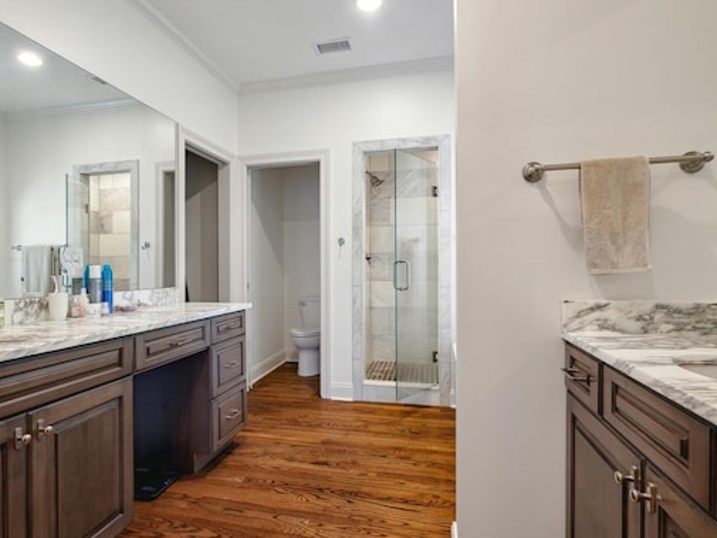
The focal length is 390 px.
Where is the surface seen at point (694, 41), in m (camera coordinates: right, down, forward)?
(1.11, -0.75, 1.41)

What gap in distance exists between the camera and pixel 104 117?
2.01 m

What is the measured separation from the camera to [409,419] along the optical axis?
3.01 metres

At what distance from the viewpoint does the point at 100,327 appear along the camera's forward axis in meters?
1.48

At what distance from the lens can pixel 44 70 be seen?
169cm

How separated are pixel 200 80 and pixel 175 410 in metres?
2.43

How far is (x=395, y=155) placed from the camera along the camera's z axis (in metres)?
3.33

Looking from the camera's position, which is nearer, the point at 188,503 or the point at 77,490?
the point at 77,490

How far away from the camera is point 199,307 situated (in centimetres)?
236

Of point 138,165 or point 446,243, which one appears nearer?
point 138,165

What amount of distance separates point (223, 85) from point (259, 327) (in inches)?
91.3

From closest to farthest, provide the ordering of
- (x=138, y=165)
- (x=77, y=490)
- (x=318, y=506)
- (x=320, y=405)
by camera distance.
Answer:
(x=77, y=490)
(x=318, y=506)
(x=138, y=165)
(x=320, y=405)

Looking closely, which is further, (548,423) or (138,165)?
(138,165)

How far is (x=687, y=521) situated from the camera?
754mm

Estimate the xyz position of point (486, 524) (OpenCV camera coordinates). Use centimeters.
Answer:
(46, 93, 147)

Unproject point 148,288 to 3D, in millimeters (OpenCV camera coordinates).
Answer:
(-1338, 127, 2378)

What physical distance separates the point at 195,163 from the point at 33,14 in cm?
189

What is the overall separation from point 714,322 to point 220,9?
117 inches

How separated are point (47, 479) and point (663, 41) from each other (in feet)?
8.04

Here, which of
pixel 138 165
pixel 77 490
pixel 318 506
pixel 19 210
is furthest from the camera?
pixel 138 165

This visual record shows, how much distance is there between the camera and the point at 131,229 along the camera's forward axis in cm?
220

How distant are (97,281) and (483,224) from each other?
191cm

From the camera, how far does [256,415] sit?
3009 mm
